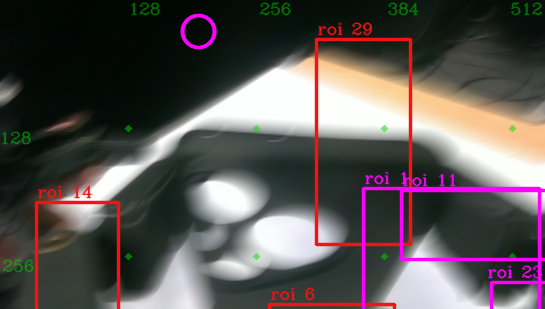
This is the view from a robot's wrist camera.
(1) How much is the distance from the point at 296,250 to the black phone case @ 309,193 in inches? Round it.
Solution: 9 in
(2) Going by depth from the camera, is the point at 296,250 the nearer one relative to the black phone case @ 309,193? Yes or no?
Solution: no
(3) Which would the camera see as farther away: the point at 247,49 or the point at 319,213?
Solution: the point at 247,49
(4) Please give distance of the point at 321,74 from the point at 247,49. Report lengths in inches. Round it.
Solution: 37 in
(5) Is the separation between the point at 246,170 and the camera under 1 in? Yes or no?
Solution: no
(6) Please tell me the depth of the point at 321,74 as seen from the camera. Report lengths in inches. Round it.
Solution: 21 in
